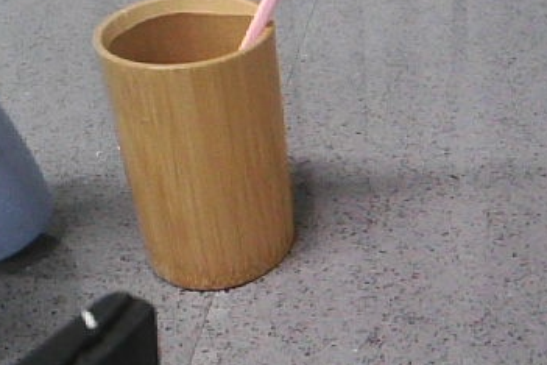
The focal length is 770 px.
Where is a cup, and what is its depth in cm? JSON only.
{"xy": [197, 102], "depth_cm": 33.5}
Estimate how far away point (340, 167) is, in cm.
48.2
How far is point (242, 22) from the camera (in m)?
0.38
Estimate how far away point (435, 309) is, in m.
0.38
